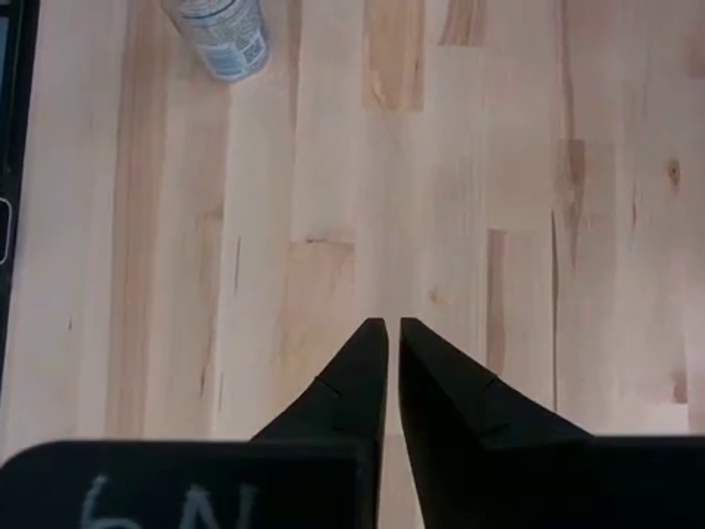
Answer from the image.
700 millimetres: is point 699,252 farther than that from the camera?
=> No
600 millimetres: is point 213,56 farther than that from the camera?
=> No
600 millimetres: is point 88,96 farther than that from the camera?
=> No
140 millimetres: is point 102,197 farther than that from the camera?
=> Yes
